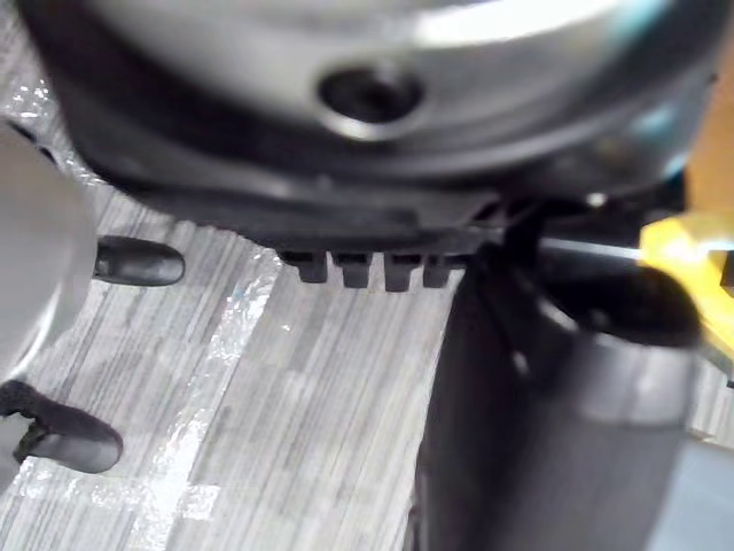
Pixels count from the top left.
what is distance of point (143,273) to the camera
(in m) 0.502m
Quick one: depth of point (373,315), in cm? 69.9cm
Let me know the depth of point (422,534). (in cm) 8.2cm
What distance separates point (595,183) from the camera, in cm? 5.0cm
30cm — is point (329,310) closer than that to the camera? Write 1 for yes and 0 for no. 0
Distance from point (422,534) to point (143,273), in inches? 22.0in
